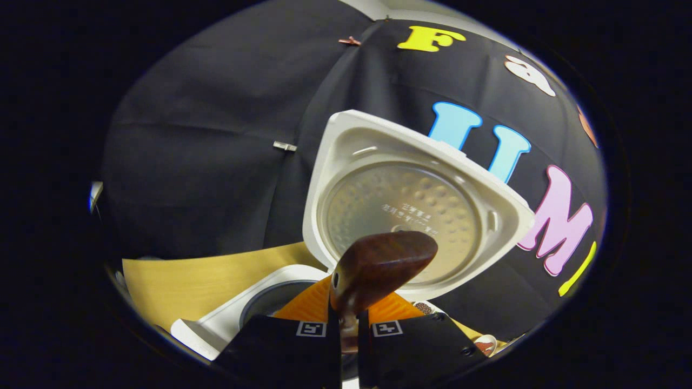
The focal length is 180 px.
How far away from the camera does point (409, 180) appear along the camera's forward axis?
6.01 inches

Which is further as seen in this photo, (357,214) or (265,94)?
(265,94)

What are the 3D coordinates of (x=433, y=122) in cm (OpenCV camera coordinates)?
(27.0, -27.1, 44.7)

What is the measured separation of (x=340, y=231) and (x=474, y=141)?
19.02 inches

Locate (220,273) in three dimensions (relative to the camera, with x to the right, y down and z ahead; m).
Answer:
(-0.275, 0.182, 0.264)

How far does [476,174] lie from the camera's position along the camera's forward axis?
0.360 ft

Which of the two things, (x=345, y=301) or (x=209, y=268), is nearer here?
(x=345, y=301)

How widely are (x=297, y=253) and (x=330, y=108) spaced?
616 mm

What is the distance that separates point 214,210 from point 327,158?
92.9 cm

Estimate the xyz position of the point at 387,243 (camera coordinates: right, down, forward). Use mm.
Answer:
(16, 21, 67)

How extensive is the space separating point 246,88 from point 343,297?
37.53 inches

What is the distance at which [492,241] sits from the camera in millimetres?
119

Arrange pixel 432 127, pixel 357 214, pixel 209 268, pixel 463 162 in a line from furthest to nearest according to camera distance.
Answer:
pixel 432 127
pixel 209 268
pixel 357 214
pixel 463 162

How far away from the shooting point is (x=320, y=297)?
9.9cm

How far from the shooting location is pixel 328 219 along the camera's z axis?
22.2 centimetres

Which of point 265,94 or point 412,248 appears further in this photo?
point 265,94

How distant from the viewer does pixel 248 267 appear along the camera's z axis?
326mm

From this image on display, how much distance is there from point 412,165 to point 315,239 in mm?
166

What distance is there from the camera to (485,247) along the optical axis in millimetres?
125

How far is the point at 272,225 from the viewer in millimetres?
936

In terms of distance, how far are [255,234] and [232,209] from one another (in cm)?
23.9

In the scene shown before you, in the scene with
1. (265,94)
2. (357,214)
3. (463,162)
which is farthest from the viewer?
(265,94)

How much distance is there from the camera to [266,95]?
65.8 cm
